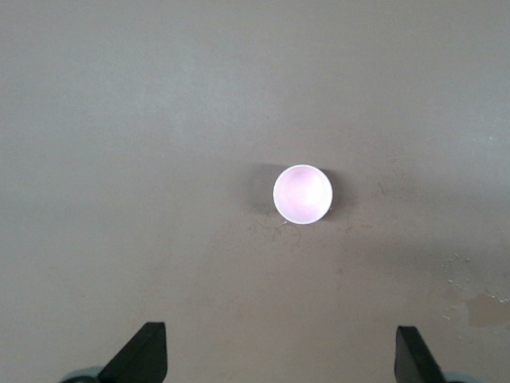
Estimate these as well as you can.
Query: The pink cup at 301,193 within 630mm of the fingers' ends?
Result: yep
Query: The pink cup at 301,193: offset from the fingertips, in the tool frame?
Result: right by 3mm, up by 37mm, forward by 408mm
